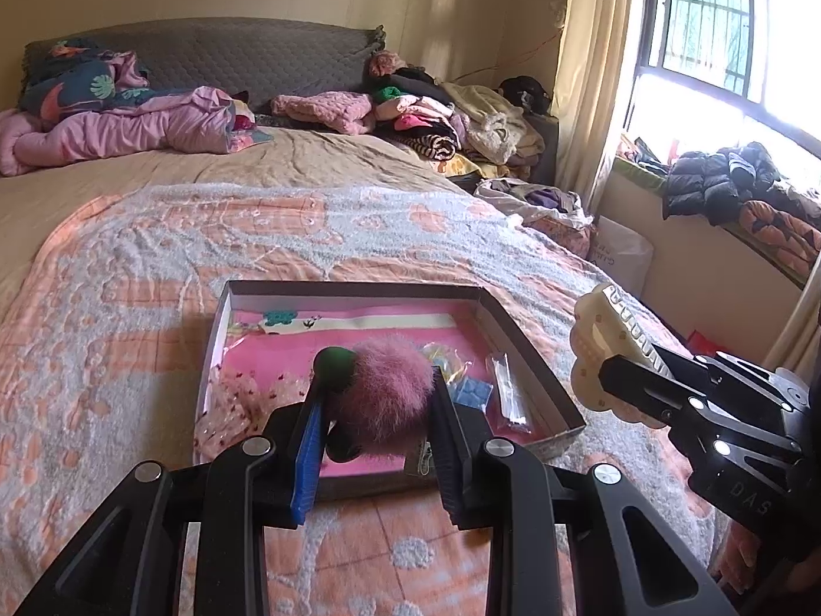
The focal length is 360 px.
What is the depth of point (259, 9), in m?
1.55
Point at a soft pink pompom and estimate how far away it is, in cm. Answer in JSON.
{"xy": [384, 404], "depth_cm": 9.4}
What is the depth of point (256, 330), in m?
0.35
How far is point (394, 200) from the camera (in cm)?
77.9
